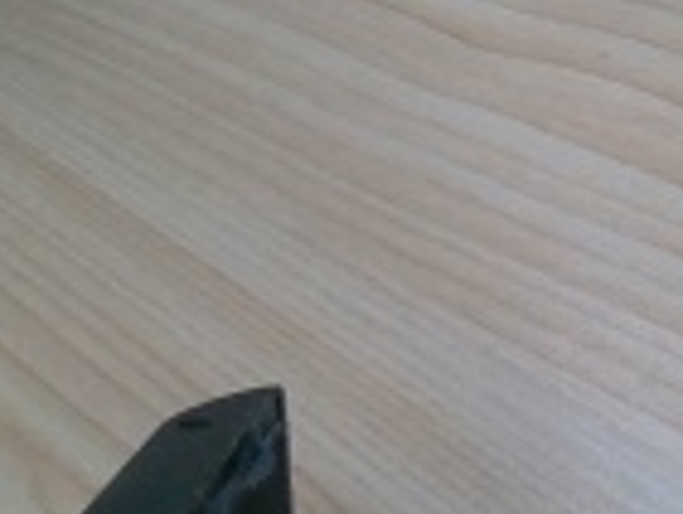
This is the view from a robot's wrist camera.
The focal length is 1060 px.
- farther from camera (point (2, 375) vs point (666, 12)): Point (666, 12)
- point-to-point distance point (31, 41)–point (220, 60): 38 mm
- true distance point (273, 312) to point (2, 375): 39 mm
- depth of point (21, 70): 212 mm
